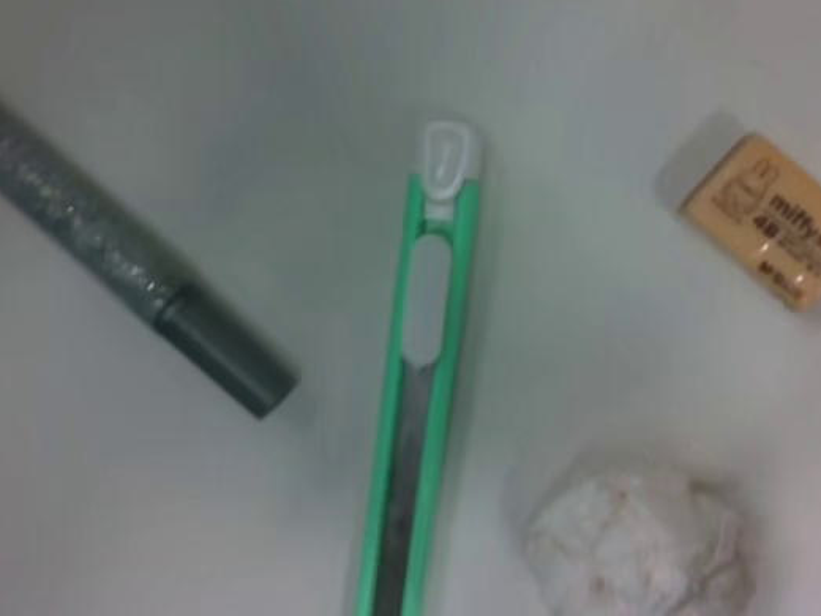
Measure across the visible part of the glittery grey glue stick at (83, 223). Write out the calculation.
Actual size: about 1.6 cm
Edges: (63, 246), (109, 195)
Apparent size = sqrt((109 - 63)^2 + (246 - 195)^2) = 69 px
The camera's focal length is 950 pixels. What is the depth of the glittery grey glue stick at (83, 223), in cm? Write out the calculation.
Depth = focal length * actual size / apparent size = 950 * 1.6 / 69 = 22.0 cm
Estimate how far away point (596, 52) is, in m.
0.209
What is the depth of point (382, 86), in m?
0.215
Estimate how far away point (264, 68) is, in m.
0.219
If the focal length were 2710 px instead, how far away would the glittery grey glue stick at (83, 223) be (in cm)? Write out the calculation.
Depth = focal length * actual size / apparent size = 2710 * 1.6 / 69 = 62.8 cm
